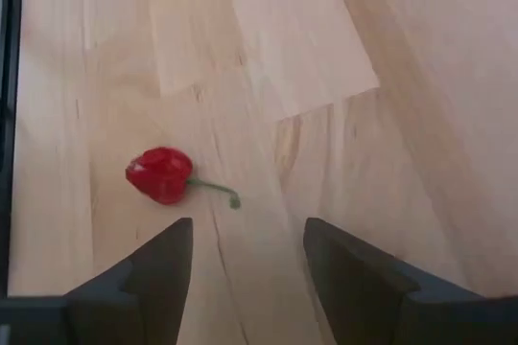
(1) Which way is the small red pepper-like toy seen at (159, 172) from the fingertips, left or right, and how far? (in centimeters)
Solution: Left by 3.5 centimeters
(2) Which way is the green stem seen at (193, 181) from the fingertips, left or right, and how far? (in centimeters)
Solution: Left by 2.4 centimeters
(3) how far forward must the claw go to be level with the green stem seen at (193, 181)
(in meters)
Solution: ~0.028 meters
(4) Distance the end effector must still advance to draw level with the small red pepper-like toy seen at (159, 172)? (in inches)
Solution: ~0.7 inches
